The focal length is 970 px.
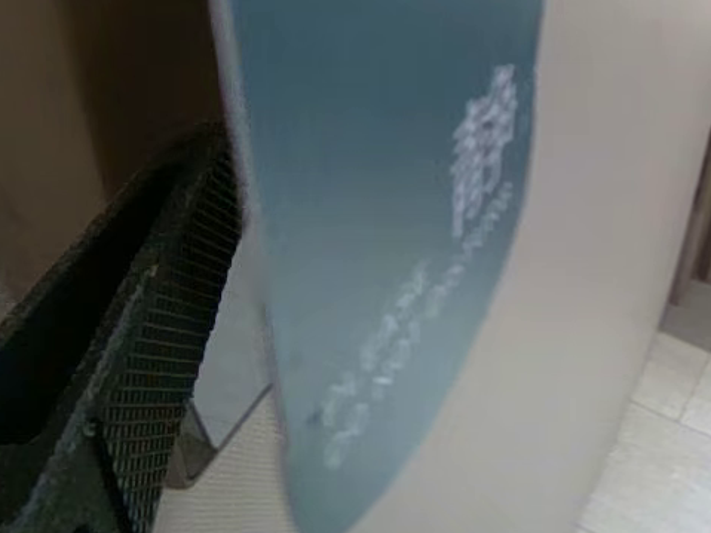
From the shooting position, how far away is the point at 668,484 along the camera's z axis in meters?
1.060

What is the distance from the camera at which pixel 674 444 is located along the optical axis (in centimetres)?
108.9

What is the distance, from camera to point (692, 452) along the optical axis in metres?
1.083

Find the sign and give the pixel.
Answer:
(386, 128)

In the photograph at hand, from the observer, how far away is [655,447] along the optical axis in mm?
1088
